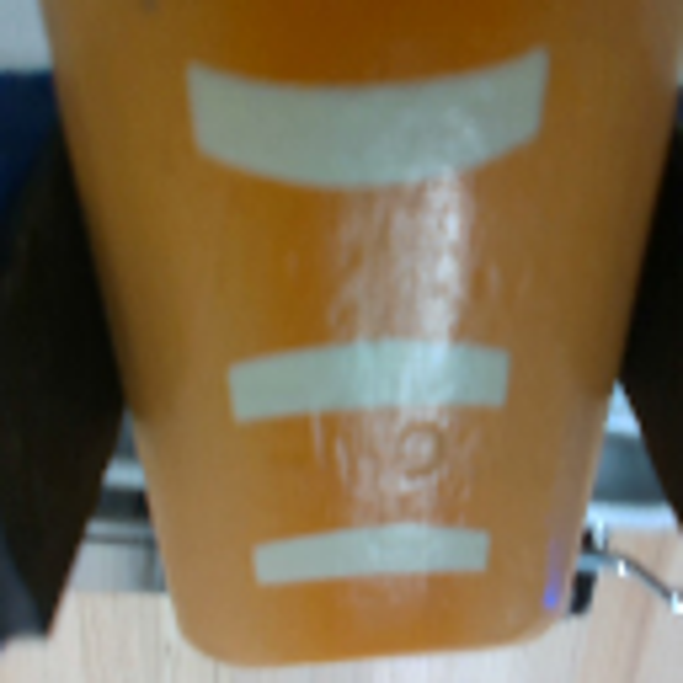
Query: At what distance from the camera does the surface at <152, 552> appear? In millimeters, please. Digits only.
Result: 217
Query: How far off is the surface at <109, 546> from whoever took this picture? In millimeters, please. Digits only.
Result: 215
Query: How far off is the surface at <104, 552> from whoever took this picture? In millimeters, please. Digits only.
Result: 216
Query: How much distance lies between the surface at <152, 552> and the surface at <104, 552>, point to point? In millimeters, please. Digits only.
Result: 15
